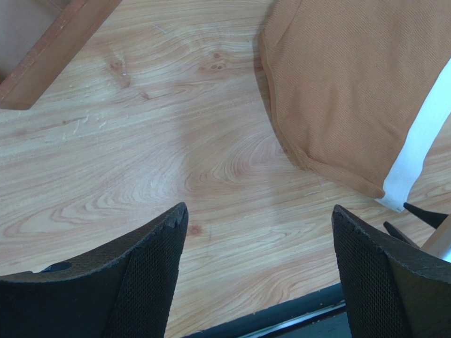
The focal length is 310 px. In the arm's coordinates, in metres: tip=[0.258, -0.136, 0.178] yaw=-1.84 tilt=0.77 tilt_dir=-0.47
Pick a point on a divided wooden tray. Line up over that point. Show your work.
Divided wooden tray: at (21, 36)
Spot straight below the gripper: (228, 169)
Error right in the image ≈ -0.179 m
Error up in the image ≈ 0.118 m
Image right, in the arm's axes = (cos(yaw), sin(yaw)) = (cos(-1.84), sin(-1.84)) = (-0.266, -0.964)
Image up, in the arm's axes = (-sin(yaw), cos(yaw)) = (0.964, -0.266)
Move = error right × image right + error up × image up = -0.179 × (-0.266, -0.964) + 0.118 × (0.964, -0.266) = (0.161, 0.141) m
New position = tip + move = (0.258, -0.136) + (0.161, 0.141) = (0.419, 0.005) m
Length of the move = √(0.161² + 0.141²) = 0.214 m
Already lined up (within 0.02 m)? 0.214 ≥ 0.02, so no
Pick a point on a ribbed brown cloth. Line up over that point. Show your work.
Ribbed brown cloth: at (357, 53)
Spot straight below the gripper: (228, 169)
Error right in the image ≈ 0.136 m
Error up in the image ≈ 0.124 m
Image right, in the arm's axes = (cos(yaw), sin(yaw)) = (cos(-1.84), sin(-1.84)) = (-0.266, -0.964)
Image up, in the arm's axes = (-sin(yaw), cos(yaw)) = (0.964, -0.266)
Move = error right × image right + error up × image up = 0.136 × (-0.266, -0.964) + 0.124 × (0.964, -0.266) = (0.083, -0.164) m
New position = tip + move = (0.258, -0.136) + (0.083, -0.164) = (0.341, -0.300) m
Length of the move = √(0.083² + (-0.164)²) = 0.184 m
Already lined up (within 0.02 m)? 0.184 ≥ 0.02, so no
